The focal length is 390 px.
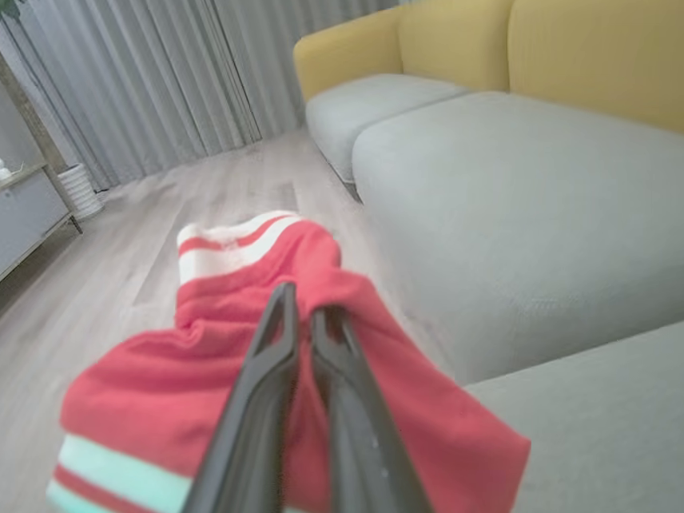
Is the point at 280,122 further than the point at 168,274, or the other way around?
the point at 280,122

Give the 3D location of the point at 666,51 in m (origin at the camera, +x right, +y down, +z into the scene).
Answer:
(0.675, -0.427, 0.852)

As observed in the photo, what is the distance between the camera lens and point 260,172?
2.557 m

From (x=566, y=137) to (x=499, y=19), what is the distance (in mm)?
787

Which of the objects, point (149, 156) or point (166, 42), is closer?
point (166, 42)

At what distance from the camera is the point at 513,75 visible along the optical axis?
1.432m

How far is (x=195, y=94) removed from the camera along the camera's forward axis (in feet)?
10.468

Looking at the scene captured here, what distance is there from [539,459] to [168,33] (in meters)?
3.609

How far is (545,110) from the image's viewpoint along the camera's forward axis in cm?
107.1

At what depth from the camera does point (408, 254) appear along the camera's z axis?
2.948ft

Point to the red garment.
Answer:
(218, 369)

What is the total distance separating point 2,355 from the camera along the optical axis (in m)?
1.362

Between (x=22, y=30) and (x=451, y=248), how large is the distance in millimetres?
3807

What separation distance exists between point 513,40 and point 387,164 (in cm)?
70.4

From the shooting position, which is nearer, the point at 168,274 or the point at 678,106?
the point at 678,106

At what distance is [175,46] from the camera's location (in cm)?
300.9

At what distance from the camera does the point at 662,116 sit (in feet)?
2.957

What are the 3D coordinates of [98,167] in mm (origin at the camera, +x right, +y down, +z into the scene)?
(-2201, -814, 3315)
